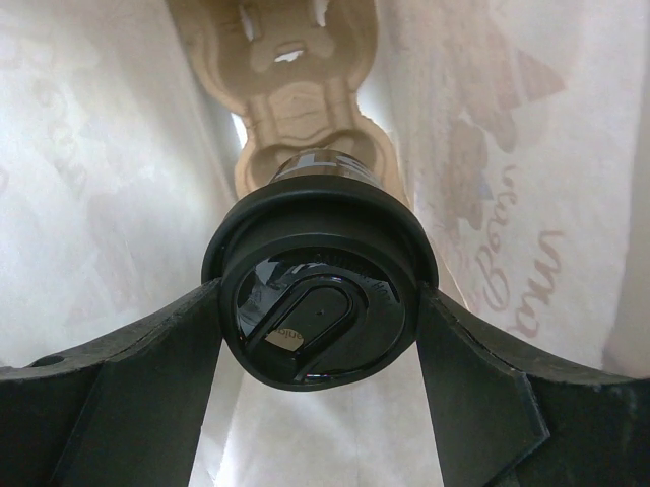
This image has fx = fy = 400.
The difference in camera distance, the cardboard cup carrier located at (295, 86) minus the black lid located at (305, 340), is 7.2 centimeters.
Of the spot at pixel (269, 298) and the spot at pixel (119, 319), the camera is closer to the spot at pixel (269, 298).
In this photo, of the spot at pixel (375, 214) and the spot at pixel (0, 228), the one closer to the camera is the spot at pixel (375, 214).
Taking depth into account, the spot at pixel (310, 249) and the cardboard cup carrier located at (295, 86) are 13.0 centimeters apart.
The spot at pixel (310, 249) lies at roughly 12.9 centimeters from the camera.
The camera is separated from the spot at pixel (509, 408) by 6.8 centimeters.
